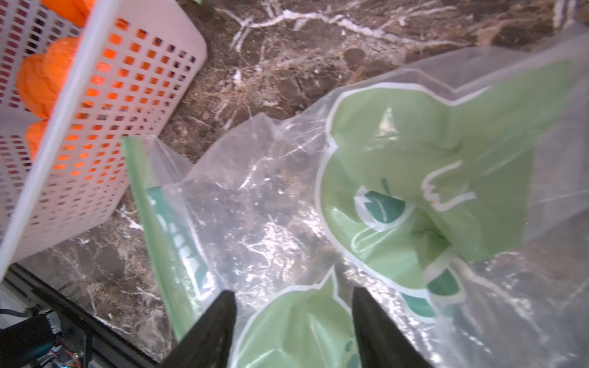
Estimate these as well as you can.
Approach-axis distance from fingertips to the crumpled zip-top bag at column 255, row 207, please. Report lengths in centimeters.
It's 11.1 centimeters.
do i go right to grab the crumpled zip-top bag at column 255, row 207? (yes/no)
No
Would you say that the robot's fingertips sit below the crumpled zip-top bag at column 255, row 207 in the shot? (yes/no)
Yes.
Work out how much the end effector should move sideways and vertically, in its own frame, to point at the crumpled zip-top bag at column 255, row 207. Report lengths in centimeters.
Shift 4.0 centimeters to the left and 2.5 centimeters down.
